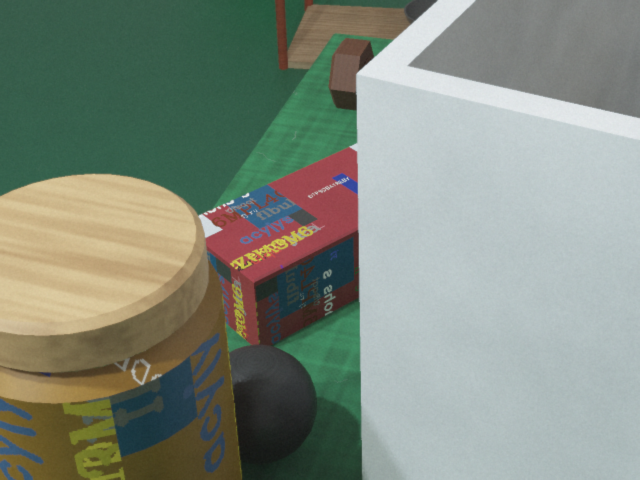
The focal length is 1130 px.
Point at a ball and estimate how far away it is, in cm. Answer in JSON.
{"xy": [270, 403], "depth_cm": 36.2}
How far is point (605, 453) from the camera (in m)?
0.274
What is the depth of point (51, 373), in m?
0.261
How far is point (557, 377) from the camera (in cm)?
26.9
